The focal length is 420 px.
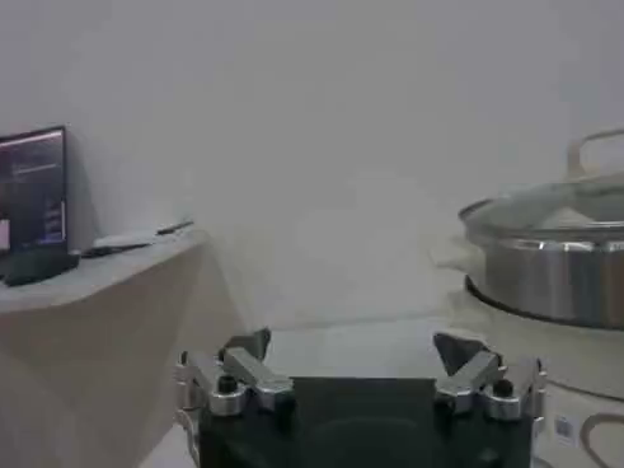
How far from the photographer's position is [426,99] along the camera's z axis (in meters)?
0.353

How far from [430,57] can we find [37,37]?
1.148 ft

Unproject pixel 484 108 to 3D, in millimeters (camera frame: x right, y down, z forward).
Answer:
(147, -106, 348)

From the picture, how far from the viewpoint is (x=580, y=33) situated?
1.072ft

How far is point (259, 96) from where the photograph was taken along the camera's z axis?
0.368 meters

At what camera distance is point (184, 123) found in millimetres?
382

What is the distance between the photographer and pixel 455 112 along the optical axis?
0.352m

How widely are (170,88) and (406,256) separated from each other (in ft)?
0.845

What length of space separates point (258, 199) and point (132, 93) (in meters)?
0.147

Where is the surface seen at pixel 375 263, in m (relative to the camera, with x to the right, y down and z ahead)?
(0.059, 0.027, 0.380)

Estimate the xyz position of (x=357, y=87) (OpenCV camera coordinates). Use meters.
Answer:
(0.040, -0.125, 0.357)

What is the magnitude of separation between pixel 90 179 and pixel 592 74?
45.1cm

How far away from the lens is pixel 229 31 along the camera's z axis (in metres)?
0.367

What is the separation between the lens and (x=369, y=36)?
1.144 ft

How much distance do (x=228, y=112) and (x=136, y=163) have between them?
0.099m

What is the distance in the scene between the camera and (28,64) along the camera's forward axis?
1.307ft

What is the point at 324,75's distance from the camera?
0.358 meters

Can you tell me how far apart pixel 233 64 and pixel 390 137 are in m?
0.150
